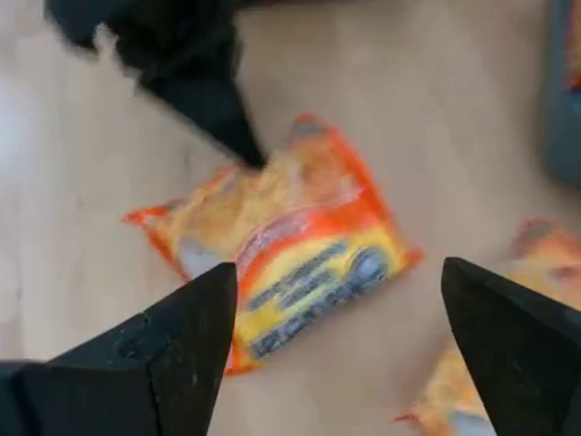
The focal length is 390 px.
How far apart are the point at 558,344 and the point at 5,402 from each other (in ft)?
0.248

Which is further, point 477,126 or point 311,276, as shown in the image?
point 477,126

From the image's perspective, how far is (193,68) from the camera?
19.9 centimetres

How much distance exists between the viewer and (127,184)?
30.2 cm

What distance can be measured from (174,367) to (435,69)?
305 millimetres

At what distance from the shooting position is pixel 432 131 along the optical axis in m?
0.287

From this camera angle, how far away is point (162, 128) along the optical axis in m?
0.315

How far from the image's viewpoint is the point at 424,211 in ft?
0.878

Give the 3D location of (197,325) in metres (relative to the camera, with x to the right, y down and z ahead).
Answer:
(-0.018, 0.021, 0.078)

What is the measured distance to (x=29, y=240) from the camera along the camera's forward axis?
297 millimetres

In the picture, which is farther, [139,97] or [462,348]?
[139,97]

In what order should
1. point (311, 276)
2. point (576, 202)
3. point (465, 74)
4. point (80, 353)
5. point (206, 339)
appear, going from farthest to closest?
point (465, 74), point (576, 202), point (311, 276), point (206, 339), point (80, 353)

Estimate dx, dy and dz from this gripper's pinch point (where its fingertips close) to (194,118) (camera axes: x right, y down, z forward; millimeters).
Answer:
(-63, -71, 100)

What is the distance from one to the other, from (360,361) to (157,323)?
19.6 cm

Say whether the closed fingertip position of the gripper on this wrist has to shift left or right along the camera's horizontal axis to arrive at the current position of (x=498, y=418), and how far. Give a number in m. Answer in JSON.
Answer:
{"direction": "right", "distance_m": 0.030}

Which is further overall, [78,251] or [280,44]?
[280,44]

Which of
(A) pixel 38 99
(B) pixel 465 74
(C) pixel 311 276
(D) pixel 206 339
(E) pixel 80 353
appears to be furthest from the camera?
(A) pixel 38 99

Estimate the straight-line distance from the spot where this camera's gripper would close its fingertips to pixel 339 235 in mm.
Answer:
113

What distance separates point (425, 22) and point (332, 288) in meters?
0.241

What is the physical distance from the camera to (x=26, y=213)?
30.5 cm

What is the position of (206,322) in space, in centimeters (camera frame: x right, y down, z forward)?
(-1.8, 2.2, 8.3)

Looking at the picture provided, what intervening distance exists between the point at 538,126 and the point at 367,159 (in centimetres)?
12.5

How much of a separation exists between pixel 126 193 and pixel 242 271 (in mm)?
134

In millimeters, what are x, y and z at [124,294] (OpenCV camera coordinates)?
(-115, 53, 274)

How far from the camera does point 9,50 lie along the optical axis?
0.363 metres

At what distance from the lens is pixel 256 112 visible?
31.0 centimetres

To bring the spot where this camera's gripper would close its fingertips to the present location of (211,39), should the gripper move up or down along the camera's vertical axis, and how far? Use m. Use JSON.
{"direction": "up", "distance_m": 0.103}
